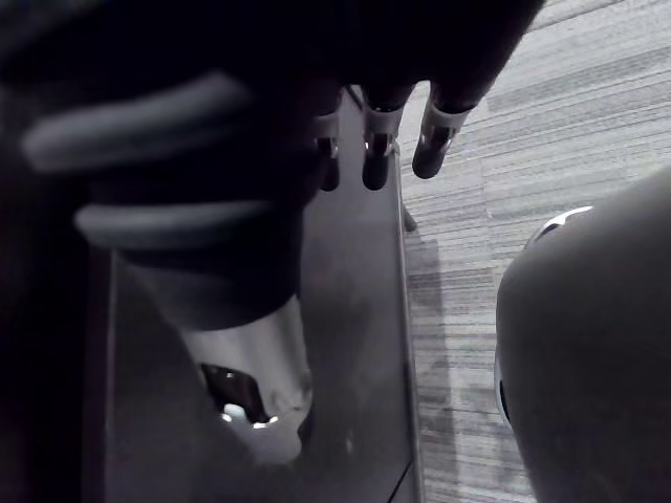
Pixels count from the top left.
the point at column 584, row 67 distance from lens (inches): 20.7
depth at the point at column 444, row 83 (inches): 3.0
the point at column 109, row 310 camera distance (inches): 3.5
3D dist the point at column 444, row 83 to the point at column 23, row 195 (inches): 4.2
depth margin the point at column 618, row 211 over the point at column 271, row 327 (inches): 3.4
